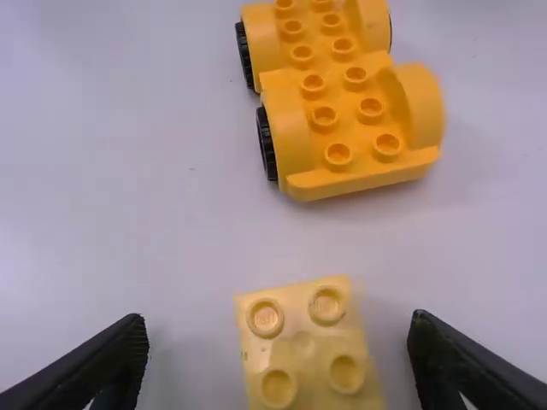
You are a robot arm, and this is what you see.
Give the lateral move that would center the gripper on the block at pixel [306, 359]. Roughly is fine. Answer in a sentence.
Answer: The TCP must translate sideways to align with the block at pixel [306, 359], by 7 millimeters right.
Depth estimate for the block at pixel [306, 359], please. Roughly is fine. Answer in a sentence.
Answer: Looking through the camera, the block at pixel [306, 359] is about 83 millimeters away.
